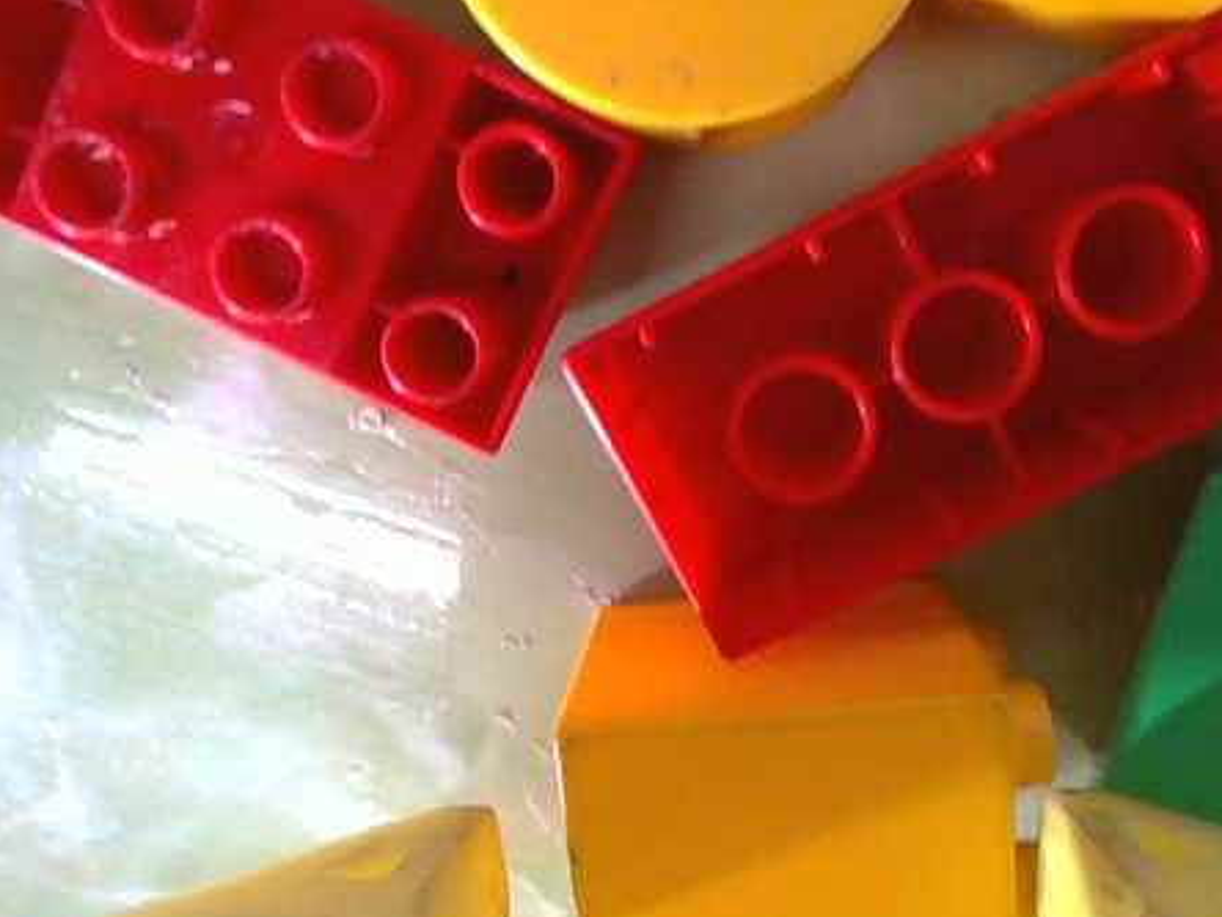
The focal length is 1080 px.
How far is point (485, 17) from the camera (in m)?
0.08
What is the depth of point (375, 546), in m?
0.12
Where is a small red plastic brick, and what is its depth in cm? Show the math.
Location: (1113, 271)
Edges: (897, 178), (1057, 498)
Span in the image = √((1057 - 897)² + (498 - 178)²) = 358 px
True span ≈ 3.1 cm
Depth = focal length · true span / span in the image = 1080 · 3.1 / 358 = 9.4 cm
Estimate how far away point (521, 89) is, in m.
0.09
